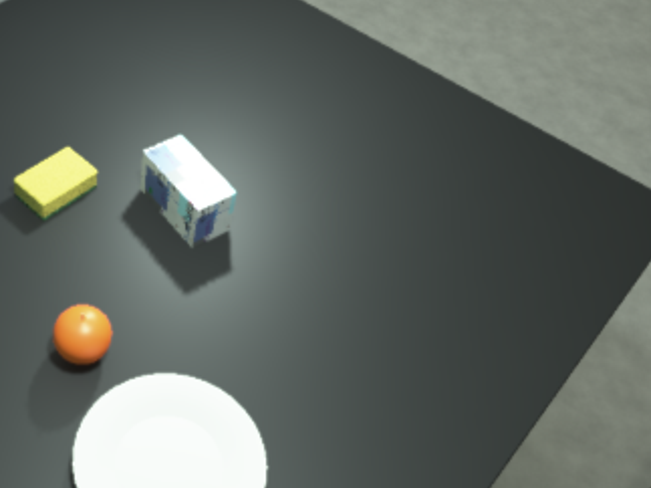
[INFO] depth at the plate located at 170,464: 94 cm
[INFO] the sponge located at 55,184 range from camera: 111 cm
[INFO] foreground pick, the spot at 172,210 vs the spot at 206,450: the spot at 206,450
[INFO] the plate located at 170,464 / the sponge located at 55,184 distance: 40 cm
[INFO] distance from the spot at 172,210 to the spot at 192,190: 5 cm
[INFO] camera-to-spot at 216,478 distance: 94 cm
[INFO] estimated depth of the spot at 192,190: 110 cm
